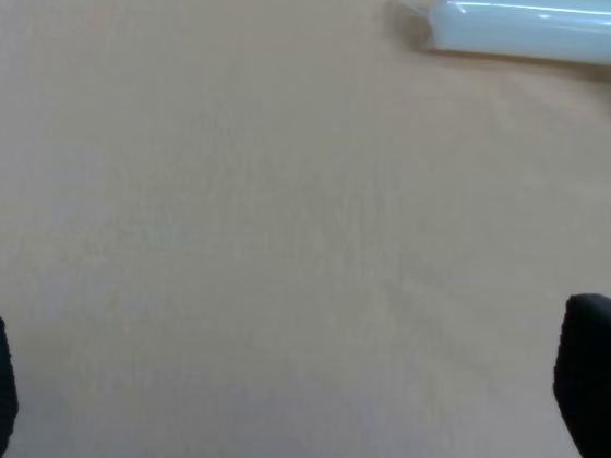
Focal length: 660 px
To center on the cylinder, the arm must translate right.
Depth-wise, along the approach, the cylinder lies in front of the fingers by 36.0 cm.
